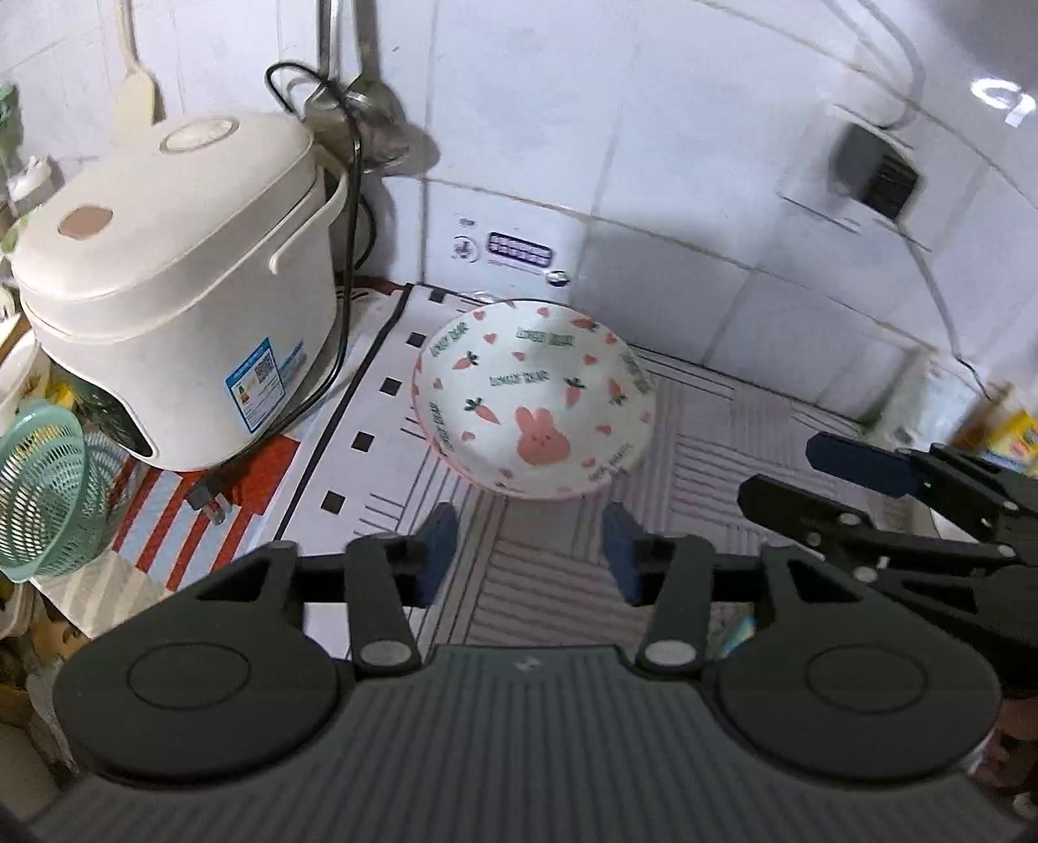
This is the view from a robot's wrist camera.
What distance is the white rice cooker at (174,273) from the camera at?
About 20.3 centimeters.
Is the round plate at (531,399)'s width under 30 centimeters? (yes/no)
Yes.
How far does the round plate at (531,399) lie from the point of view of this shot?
About 41.8 centimeters.
